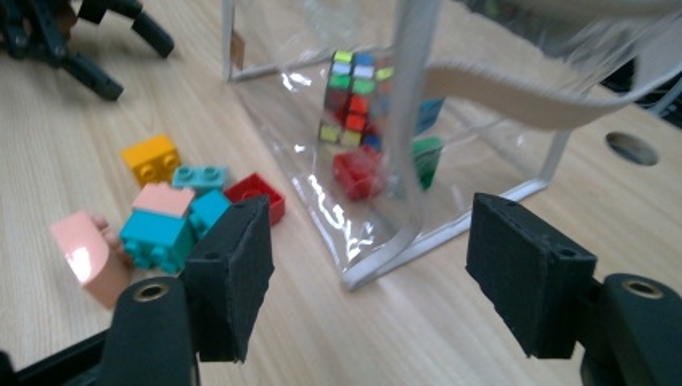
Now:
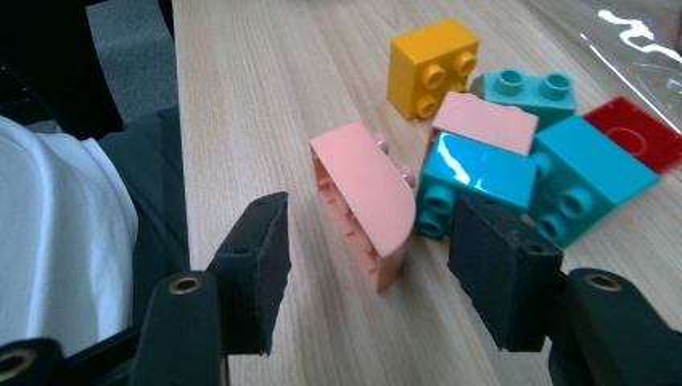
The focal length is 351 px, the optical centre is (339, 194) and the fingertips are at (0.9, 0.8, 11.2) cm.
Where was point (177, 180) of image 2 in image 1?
out of view
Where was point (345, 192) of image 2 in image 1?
[67, 257]
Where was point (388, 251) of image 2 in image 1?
[86, 283]
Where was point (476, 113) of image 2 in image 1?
[159, 195]
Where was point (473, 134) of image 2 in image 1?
[153, 208]
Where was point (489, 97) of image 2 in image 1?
[174, 183]
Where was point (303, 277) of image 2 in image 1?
[56, 312]
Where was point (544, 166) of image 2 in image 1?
[193, 220]
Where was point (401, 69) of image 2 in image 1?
[129, 169]
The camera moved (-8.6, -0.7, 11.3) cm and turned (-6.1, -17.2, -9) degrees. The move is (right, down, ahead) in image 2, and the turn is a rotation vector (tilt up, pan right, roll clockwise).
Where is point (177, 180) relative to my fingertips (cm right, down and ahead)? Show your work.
In image 1: out of view, so can't triangulate
Estimated depth: about 24.1 cm
Right of the camera = (x - centre x) * depth / focal length = (177 - 339) * 24.1 / 351 = -11.1 cm
Down from the camera = (y - centre y) * depth / focal length = (180 - 194) * 24.1 / 351 = -1.0 cm
Offset = (right, down, depth) - fingertips = (-11.1, -1.0, 24.1) - (0.9, 0.8, 11.2) = (-12.0, -1.8, 12.9) cm
Would closing now pinch that exact spot? no
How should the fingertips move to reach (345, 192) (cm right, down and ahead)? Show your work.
In image 1: (67, 257)
Lens distortion: small
With the camera's turn undone = (67, 257) rotated by (6.1, 17.2, 9) degrees = (206, 183)
Parallax in x = 206 - 345 = -139 px
Pixels from centre = 206 - 339 = -133 px
Depth = (focal length * move right - pixels from centre * move ahead) / parallax = (351 * (-8.6) - (-133) * 11.3) / (-139) = (-3018.6 - (-1502.9)) / (-139) = -1515.7 / (-139) = 10.9 cm
Right of the camera = (x - centre x) * depth / focal length = (345 - 339) * 10.9 / 351 = 0.2 cm
Down from the camera = (y - centre y) * depth / focal length = (192 - 194) * 10.9 / 351 = -0.1 cm
Offset = (right, down, depth) - fingertips = (0.2, -0.1, 10.9) - (0.9, 0.8, 11.2) = (-0.7, -0.9, -0.3) cm
Would closing now pinch that exact spot? yes
